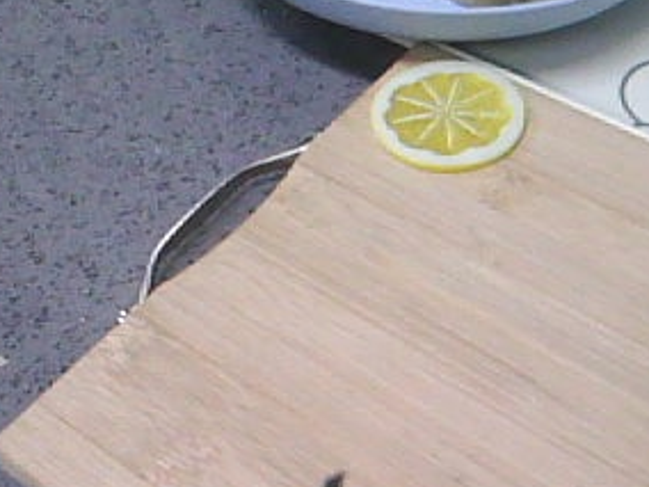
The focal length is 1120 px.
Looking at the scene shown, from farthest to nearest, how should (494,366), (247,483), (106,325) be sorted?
(106,325), (494,366), (247,483)

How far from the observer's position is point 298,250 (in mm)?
395

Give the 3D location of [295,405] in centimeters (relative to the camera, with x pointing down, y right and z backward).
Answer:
(5.1, -0.9, -35.3)

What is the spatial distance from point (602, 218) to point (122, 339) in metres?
0.172

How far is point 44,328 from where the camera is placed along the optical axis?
0.396 m

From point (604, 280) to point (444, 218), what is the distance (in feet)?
0.194

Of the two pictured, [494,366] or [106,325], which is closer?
[494,366]

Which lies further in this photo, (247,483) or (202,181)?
(202,181)

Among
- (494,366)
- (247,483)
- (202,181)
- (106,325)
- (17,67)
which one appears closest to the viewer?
(247,483)

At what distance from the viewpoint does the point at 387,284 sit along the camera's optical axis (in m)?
0.384

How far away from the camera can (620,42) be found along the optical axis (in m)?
0.482

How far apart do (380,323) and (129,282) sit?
0.320 feet

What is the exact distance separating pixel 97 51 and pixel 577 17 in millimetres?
202

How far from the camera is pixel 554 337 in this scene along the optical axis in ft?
1.208

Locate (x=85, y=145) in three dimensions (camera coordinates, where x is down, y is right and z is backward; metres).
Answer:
(-0.040, -0.097, -0.456)

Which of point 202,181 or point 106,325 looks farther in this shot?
point 202,181

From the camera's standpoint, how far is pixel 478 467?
0.337 m

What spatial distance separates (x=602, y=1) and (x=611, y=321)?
0.463 ft

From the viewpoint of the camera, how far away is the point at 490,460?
1.113ft

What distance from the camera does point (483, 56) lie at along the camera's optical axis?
0.478 m

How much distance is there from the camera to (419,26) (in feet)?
1.446

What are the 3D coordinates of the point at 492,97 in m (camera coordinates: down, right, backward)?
(-0.056, 0.064, -0.437)

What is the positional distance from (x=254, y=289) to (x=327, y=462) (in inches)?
2.83
